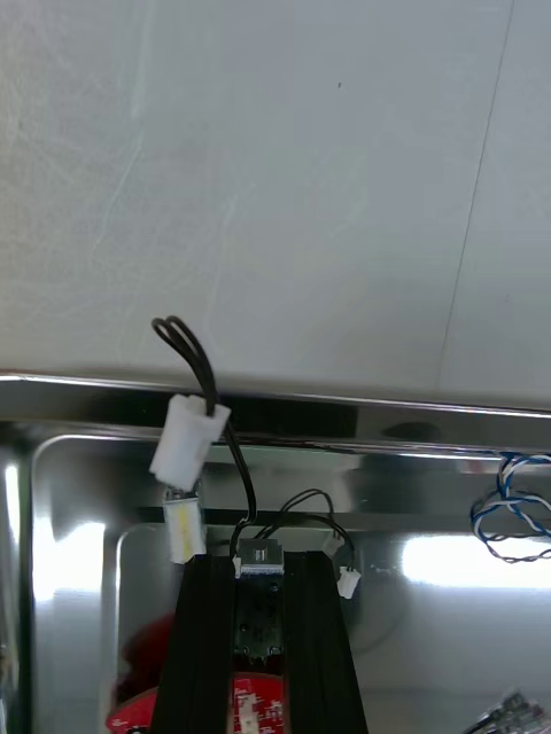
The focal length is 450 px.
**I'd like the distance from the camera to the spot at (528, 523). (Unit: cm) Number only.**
16.5

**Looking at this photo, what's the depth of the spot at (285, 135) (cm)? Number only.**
12.4

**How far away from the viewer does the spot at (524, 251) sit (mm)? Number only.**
140

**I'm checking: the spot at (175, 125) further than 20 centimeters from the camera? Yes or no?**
no

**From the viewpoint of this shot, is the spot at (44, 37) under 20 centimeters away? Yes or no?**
yes

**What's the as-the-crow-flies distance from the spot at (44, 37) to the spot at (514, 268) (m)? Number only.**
0.147

